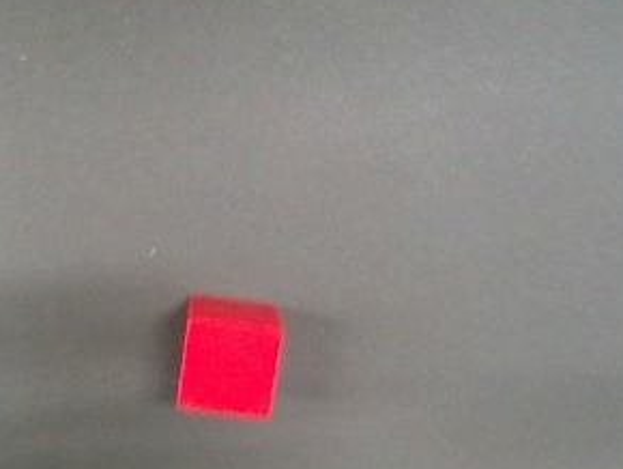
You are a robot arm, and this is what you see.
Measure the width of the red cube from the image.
0.037 m

